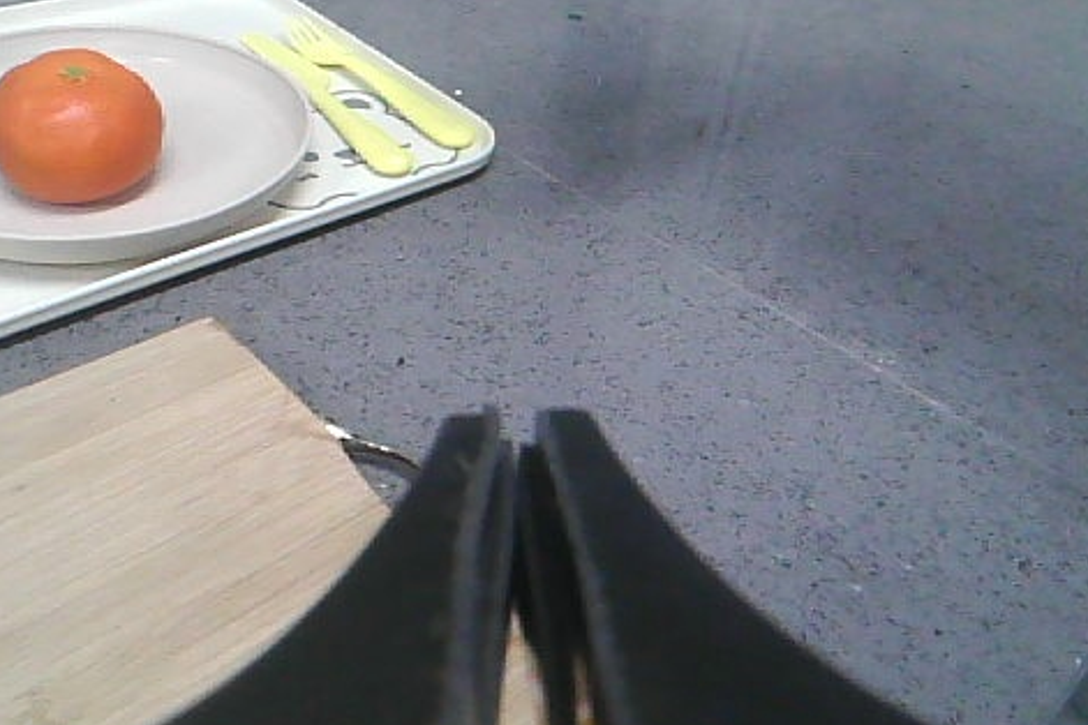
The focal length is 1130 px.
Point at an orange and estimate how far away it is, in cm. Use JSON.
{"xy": [75, 123], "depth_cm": 46.8}
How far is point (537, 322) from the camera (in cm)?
47.6
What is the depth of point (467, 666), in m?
0.074
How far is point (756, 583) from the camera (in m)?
0.373
